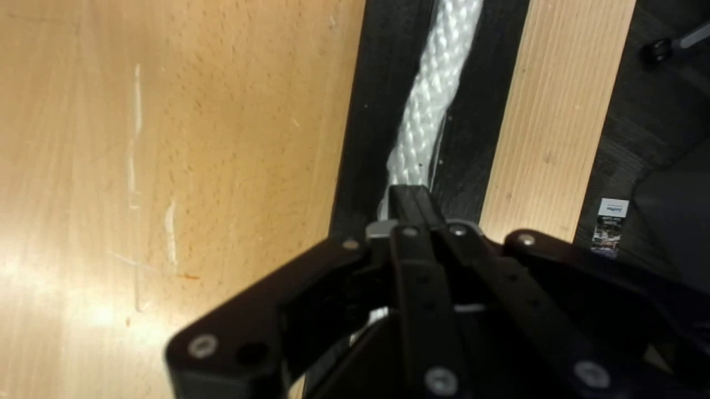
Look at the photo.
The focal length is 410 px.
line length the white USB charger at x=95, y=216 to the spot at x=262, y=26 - Not found
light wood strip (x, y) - x=554, y=122
